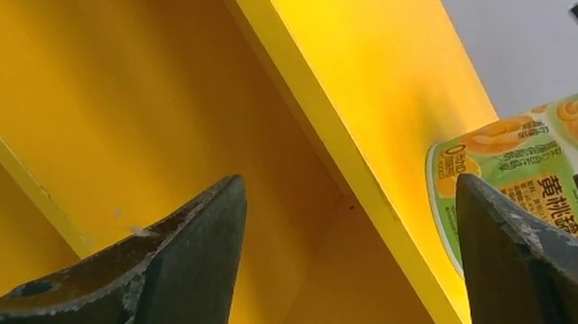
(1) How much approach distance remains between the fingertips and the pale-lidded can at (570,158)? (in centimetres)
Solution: 3.8 centimetres
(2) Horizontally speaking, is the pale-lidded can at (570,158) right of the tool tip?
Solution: Yes
